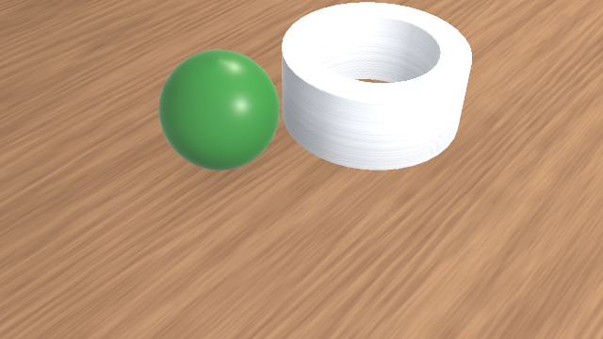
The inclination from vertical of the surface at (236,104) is 40 degrees.
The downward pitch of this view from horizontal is 42 degrees.
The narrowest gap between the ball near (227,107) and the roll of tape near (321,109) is 1.1 centimetres.
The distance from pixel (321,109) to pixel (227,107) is 5.8 centimetres.
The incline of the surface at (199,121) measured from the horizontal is 63 degrees.
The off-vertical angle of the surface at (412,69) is 0 degrees.
